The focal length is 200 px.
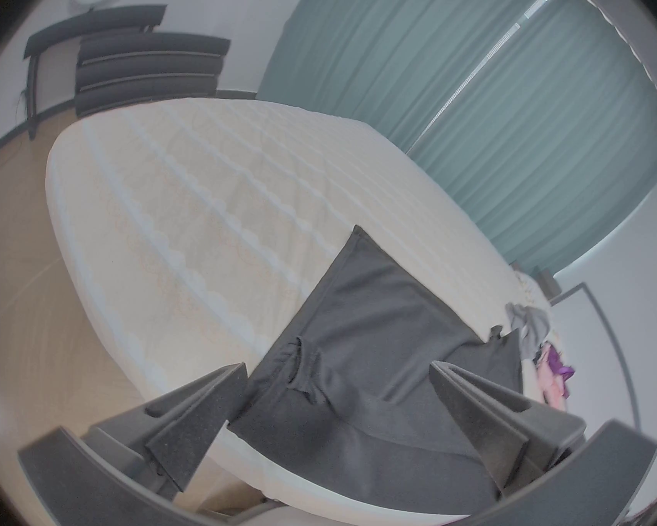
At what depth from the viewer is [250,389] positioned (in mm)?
132

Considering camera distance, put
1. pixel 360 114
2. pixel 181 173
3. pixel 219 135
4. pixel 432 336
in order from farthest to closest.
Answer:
1. pixel 360 114
2. pixel 219 135
3. pixel 432 336
4. pixel 181 173

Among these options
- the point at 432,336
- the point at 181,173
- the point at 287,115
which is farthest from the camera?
the point at 287,115

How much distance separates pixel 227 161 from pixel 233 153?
0.031m

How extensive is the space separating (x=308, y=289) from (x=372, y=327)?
0.088m

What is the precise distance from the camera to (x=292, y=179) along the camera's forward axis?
32.1 cm

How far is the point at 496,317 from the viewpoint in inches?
18.05

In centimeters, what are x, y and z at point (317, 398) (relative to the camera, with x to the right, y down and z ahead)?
(-1.0, 11.6, 15.1)

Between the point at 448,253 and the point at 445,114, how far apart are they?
1.314 m

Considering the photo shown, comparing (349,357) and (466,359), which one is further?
(466,359)

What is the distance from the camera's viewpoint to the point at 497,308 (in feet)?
1.641

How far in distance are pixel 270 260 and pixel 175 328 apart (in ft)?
0.373

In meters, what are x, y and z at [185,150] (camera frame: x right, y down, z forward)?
(-0.213, -0.168, 0.238)

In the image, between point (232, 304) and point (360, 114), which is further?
point (360, 114)

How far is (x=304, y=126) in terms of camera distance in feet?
1.707

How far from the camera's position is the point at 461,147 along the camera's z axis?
3.837 feet

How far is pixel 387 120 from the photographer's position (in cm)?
133.5

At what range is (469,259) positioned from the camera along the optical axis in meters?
0.583

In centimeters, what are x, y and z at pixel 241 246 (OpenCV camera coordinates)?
(-9.3, -1.7, 20.4)

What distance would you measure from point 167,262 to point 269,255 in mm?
103

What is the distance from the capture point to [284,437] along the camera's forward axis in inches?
4.77

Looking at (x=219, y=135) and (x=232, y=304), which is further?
(x=219, y=135)

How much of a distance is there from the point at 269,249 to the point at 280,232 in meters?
0.034
